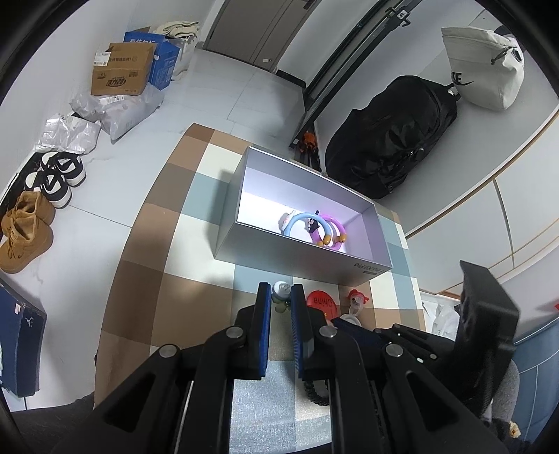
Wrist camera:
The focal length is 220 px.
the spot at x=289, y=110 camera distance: 143.7 cm
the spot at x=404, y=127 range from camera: 40.1 cm
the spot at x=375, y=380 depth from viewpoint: 6.1 cm
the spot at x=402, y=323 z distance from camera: 27.1 cm
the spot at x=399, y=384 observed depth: 4.7 cm
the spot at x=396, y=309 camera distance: 27.9 cm
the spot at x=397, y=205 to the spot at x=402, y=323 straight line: 39.3 cm
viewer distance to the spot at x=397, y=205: 55.4 cm
